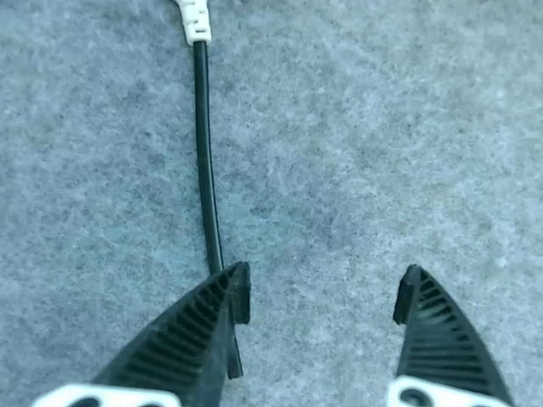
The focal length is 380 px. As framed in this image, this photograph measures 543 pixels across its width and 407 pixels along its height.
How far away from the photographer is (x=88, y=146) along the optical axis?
0.151m

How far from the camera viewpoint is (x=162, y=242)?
148mm

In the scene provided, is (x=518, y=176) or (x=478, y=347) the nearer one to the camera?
(x=478, y=347)

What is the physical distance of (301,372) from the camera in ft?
0.474

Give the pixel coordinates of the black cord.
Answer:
(206, 170)

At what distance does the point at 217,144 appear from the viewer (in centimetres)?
15.4

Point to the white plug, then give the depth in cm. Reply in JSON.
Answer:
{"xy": [196, 21], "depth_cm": 15.4}

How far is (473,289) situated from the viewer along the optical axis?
151mm

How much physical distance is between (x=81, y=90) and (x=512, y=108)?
17.7 centimetres

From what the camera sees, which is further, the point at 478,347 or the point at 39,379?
the point at 39,379

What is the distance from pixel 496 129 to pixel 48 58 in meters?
0.185

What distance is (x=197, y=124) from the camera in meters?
0.153

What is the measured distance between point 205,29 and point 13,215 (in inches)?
4.11

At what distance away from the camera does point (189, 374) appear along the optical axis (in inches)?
3.27

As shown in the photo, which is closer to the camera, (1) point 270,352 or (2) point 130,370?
(2) point 130,370

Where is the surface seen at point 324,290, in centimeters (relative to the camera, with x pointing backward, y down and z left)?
(-14.9, 3.4, -1.7)

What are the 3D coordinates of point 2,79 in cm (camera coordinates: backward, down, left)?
(-15.3, -5.0, 11.2)

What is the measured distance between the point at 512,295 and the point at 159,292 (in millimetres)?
137

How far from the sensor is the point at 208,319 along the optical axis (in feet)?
0.328
